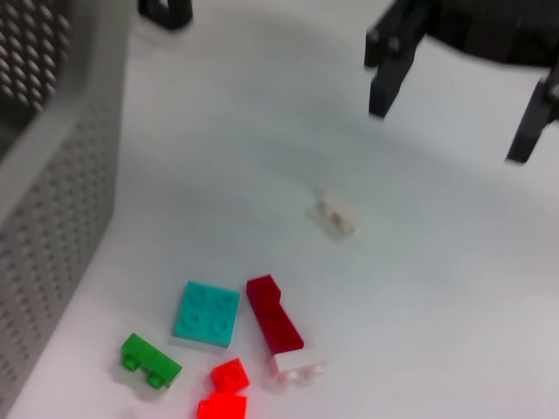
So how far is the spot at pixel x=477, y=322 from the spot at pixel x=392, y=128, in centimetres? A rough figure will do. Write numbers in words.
seventeen centimetres
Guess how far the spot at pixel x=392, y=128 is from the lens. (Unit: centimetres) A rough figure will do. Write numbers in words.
forty-four centimetres
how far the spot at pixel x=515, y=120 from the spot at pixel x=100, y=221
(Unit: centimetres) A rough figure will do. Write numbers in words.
thirty-eight centimetres
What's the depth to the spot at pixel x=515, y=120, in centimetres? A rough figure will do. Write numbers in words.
forty-eight centimetres
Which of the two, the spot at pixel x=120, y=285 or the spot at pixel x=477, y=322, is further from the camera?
the spot at pixel x=477, y=322
